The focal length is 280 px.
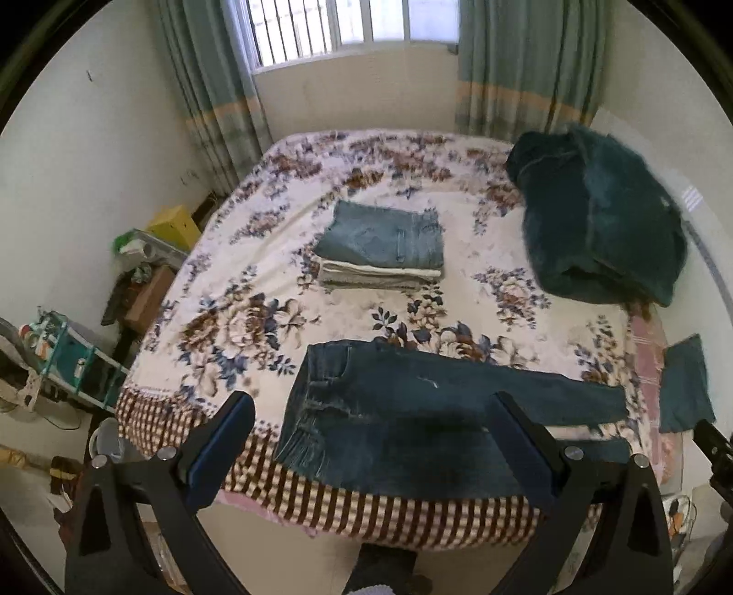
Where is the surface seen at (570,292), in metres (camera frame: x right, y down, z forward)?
(0.592, -0.055, 0.667)

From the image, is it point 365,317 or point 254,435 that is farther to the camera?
point 365,317

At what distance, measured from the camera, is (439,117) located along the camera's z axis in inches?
52.41

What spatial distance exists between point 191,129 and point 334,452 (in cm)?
217.3

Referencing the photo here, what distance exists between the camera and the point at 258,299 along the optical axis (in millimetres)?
749

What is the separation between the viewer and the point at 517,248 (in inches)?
31.47

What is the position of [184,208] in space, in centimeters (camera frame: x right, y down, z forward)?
(-116.4, -64.4, 136.7)

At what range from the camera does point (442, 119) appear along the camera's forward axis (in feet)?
4.382

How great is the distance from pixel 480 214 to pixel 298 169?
825mm

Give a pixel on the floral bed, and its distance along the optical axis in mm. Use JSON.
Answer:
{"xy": [257, 293], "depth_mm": 761}

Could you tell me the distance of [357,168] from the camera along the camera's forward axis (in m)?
1.081

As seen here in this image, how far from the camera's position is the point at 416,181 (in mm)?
1003

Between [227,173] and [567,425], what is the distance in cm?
238.0

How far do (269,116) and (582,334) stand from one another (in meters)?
2.062

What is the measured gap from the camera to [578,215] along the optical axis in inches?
22.73

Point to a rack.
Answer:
[69,353]

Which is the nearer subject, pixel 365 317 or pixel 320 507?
pixel 320 507

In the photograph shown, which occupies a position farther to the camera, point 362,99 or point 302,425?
point 362,99

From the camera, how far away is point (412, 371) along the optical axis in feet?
2.012
